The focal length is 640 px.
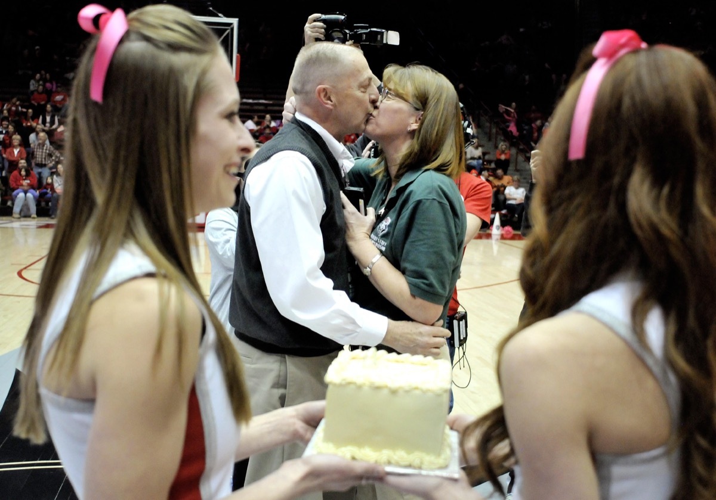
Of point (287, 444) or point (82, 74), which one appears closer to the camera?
point (82, 74)

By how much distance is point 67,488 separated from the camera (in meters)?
2.93

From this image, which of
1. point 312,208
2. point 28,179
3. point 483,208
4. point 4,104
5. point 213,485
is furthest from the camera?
point 4,104

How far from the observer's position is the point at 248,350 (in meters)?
2.13

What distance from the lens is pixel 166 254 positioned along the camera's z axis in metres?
1.02

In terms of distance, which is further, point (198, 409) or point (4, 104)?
point (4, 104)

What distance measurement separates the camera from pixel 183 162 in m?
1.01

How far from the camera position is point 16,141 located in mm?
13344

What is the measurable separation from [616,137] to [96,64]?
785mm

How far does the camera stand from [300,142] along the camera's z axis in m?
2.07

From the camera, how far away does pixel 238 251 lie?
2123 mm

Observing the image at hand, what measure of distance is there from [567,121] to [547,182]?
4.0 inches

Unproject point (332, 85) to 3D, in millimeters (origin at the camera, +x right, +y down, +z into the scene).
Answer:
(-89, -566, 2207)

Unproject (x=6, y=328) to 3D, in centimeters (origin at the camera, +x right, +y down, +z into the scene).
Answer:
(-304, 68, 555)

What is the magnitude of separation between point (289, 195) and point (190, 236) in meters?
0.83

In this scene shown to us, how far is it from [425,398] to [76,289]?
755mm

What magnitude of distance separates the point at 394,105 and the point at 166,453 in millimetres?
1749

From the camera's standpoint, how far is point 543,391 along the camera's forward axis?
0.90 metres

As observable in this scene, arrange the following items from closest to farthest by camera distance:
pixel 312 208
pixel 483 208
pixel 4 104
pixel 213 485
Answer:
pixel 213 485 < pixel 312 208 < pixel 483 208 < pixel 4 104

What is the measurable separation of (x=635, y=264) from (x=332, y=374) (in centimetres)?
69

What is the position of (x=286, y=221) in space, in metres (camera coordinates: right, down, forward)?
(-0.21, -0.08, 1.93)

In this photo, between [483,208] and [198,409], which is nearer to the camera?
[198,409]

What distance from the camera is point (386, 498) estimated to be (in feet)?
7.97
